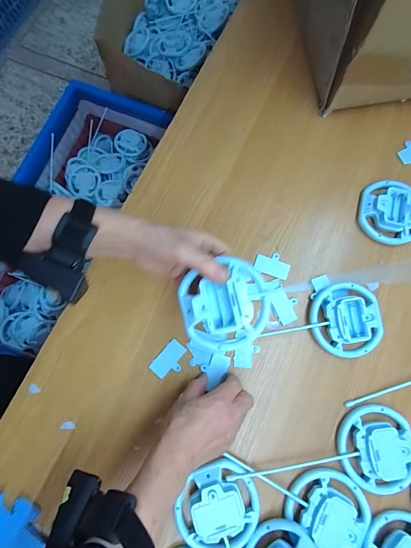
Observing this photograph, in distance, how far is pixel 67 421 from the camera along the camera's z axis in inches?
15.50

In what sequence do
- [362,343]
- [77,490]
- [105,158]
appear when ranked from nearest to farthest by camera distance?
[77,490] → [362,343] → [105,158]

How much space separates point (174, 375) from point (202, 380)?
0.044 meters

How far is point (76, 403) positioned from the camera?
0.401 meters

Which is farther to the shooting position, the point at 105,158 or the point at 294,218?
the point at 105,158

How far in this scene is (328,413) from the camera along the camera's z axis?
0.407 metres

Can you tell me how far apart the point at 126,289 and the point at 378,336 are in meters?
0.371

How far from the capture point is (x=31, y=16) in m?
1.465

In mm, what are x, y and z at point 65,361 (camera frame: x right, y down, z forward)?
(-198, 124, 414)

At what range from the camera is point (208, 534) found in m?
0.350

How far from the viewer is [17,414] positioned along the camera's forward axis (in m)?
0.393

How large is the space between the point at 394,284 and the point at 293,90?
0.384 m

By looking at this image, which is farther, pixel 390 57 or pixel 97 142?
pixel 97 142

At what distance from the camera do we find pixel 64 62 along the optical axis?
58.48 inches

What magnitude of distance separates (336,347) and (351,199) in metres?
0.240

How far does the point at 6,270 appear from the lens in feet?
2.963

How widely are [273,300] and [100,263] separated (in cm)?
26.3

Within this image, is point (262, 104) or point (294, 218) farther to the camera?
point (262, 104)

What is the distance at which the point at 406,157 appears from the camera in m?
0.500

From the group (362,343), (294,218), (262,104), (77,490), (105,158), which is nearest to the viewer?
(77,490)

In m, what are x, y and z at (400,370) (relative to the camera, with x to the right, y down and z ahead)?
(0.281, 0.139, 0.423)

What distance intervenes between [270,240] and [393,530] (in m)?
0.408

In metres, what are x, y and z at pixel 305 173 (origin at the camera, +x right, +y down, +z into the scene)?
(0.169, -0.170, 0.498)
